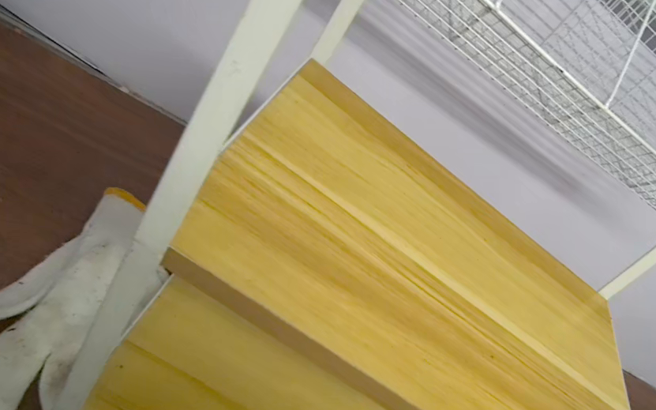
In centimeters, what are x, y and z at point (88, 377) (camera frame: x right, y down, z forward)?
(-10.8, 7.6, 27.1)

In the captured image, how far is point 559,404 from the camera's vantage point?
276 millimetres

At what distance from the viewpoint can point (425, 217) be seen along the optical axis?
1.060 ft

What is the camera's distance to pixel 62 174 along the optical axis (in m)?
0.480

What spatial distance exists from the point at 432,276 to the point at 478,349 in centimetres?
4.5

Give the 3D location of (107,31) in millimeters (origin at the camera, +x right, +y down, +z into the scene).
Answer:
(-204, -155, 579)

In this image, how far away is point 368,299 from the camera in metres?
0.251

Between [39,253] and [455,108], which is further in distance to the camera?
[455,108]

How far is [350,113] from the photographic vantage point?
1.156 ft

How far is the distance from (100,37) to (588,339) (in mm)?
521

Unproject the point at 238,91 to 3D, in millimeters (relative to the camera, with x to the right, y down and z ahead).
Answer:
(-25, -32, 171)

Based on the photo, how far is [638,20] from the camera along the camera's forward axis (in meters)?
0.494

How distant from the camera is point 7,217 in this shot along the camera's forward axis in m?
0.432

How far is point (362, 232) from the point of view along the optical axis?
0.281 metres

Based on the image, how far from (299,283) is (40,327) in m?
0.219

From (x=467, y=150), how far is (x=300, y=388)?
34.0 cm

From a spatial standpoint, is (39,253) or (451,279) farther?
(39,253)

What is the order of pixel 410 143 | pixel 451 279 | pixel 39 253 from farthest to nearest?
pixel 39 253, pixel 410 143, pixel 451 279

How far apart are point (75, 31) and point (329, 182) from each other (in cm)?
40.1

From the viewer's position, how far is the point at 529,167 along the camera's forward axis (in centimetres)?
62.6

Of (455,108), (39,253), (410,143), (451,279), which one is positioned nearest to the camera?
(451,279)

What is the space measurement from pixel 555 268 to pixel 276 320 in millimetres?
249

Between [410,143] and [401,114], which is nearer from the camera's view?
[410,143]
